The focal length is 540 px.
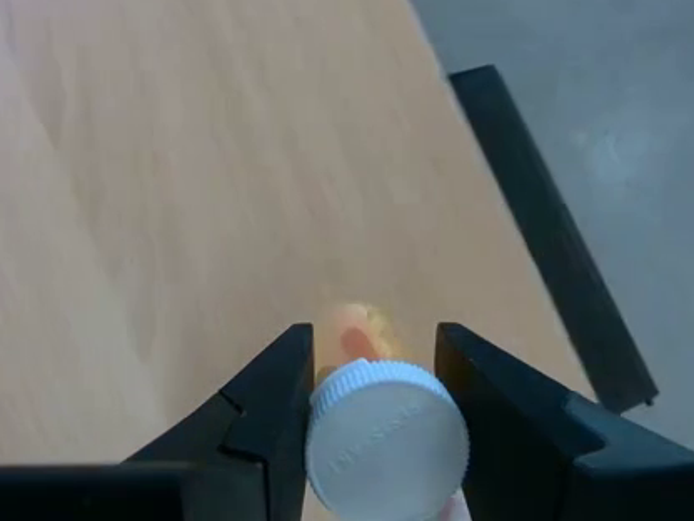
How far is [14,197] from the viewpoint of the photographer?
0.536 ft

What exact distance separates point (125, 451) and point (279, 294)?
6.6 centimetres

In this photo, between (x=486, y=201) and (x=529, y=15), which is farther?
(x=529, y=15)

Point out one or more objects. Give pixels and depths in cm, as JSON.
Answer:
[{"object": "white-capped orange pill bottle", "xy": [387, 438], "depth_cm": 8.4}]

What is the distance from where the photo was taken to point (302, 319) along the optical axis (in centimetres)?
16.1

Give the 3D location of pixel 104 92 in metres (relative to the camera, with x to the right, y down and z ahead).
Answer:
(-0.075, -0.052, 0.164)

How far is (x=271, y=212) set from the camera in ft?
0.535

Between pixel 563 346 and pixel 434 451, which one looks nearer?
pixel 434 451

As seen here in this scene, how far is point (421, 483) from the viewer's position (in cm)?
8.5

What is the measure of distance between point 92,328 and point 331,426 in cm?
10.8

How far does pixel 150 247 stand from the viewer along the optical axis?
163 millimetres

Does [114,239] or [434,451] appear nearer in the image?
[434,451]

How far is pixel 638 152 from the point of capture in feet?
3.676

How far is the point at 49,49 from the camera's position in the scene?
16.5 cm

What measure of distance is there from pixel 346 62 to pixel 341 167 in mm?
32

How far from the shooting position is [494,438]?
8.4cm

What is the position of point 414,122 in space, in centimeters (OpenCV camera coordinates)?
(2.0, -4.2, 16.4)

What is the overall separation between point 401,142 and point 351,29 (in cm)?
3.8
